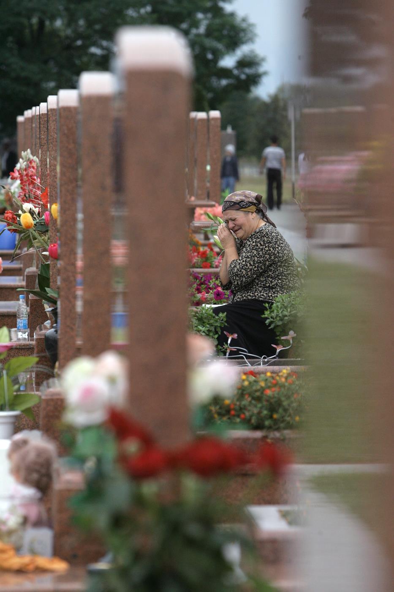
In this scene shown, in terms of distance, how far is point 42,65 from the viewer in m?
59.4

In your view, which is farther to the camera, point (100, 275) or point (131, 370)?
point (100, 275)

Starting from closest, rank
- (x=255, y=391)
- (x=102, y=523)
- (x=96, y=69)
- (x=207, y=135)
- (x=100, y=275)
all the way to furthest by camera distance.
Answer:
(x=102, y=523) → (x=100, y=275) → (x=255, y=391) → (x=207, y=135) → (x=96, y=69)

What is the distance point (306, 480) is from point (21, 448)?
3.83ft

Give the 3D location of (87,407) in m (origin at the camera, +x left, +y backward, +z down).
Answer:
(0.28, -4.70, 0.28)

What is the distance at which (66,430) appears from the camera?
5.95 meters

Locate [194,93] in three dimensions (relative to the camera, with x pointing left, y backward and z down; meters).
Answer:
(0.10, -65.25, -7.10)

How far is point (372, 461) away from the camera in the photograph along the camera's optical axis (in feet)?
19.7

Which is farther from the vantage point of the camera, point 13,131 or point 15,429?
point 13,131

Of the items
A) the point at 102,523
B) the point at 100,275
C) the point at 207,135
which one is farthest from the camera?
the point at 207,135

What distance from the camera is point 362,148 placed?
232 inches

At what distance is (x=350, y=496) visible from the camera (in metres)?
6.37

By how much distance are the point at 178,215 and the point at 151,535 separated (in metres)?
0.76

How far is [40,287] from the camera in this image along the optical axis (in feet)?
34.2

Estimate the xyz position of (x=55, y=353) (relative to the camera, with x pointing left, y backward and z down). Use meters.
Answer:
(0.65, -8.62, 0.27)

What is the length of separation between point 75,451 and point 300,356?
241 inches

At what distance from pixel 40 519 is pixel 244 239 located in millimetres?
6021

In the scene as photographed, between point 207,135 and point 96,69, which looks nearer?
point 207,135

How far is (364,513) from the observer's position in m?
6.10

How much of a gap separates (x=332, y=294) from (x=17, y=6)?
52.7 m

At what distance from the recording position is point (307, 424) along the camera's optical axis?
7.44m

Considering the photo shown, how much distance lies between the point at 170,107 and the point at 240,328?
719 cm

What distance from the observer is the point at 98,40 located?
62.2 meters
